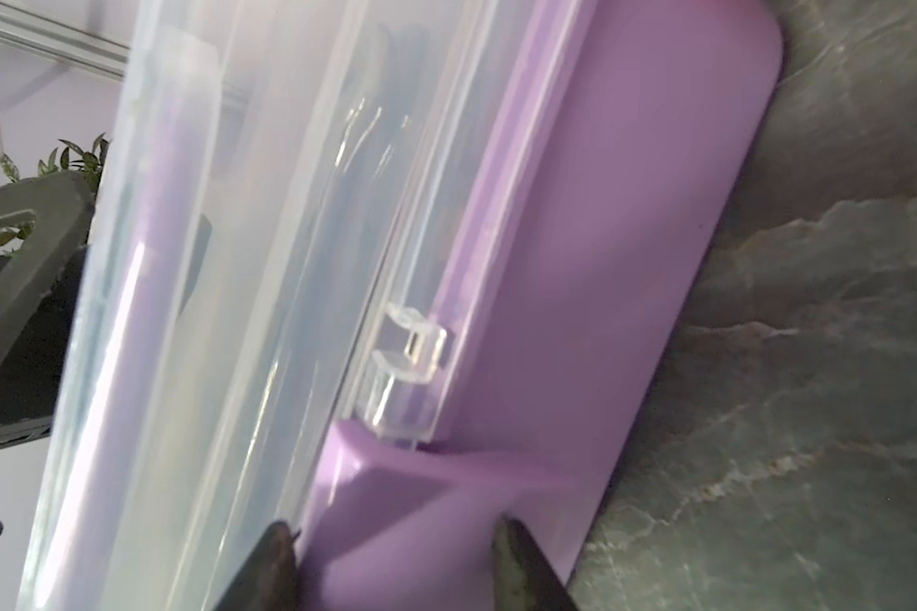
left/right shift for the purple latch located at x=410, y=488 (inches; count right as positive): +0.1
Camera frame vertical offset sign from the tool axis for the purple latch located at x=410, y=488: up
